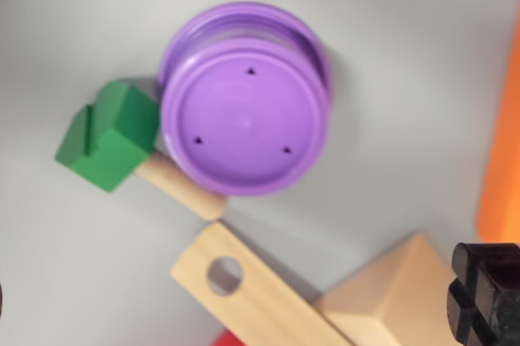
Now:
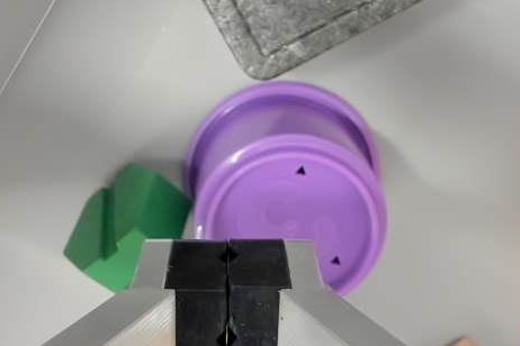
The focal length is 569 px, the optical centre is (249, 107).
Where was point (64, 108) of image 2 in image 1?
[47, 34]
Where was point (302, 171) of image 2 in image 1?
[251, 71]
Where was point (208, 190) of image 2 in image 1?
[172, 91]
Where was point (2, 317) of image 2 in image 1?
[7, 226]
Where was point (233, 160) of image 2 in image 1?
[190, 63]
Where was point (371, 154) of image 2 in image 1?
[324, 65]
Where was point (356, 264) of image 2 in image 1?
[302, 152]
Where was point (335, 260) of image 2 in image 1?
[286, 149]
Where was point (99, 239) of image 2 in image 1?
[83, 142]
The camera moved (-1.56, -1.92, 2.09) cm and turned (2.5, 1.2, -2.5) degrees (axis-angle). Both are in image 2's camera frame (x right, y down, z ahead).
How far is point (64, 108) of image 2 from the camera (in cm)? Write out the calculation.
Match in image 1: (47, 34)
Lens distortion: small
Without the rotation = (47, 34) rotated by (-2.5, -1.2, 2.5) degrees = (37, 50)
Parallax in y = 50 - 108 = -58 px
Pixels from centre = 50 - 107 = -57 px
Depth = (focal length × move down - pixels from centre × move ahead) / parallax = (569 × (-1.92) - (-57) × 2.09) / (-58) = (-1092.48 - (-119.13)) / (-58) = -973.35 / (-58) = 16.8 cm
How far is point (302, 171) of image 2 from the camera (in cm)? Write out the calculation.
Match in image 1: (251, 71)
Lens distortion: small
Without the rotation = (251, 71) rotated by (-2.5, -1.2, 2.5) degrees = (240, 96)
Parallax in y = 96 - 171 = -75 px
Pixels from centre = 96 - 107 = -11 px
Depth = (focal length × move down - pixels from centre × move ahead) / parallax = (569 × (-1.92) - (-11) × 2.09) / (-75) = (-1092.48 - (-22.99)) / (-75) = -1069.49 / (-75) = 14.3 cm
